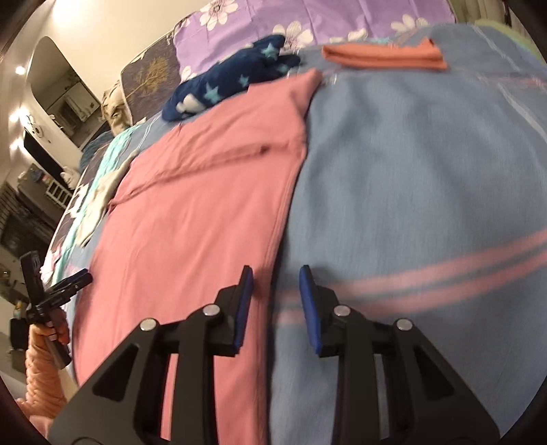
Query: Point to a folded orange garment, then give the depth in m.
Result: [383, 56], 0.199 m
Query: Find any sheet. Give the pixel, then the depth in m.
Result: [410, 171], 0.124 m
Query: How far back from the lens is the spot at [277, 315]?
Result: Approximately 0.116 m
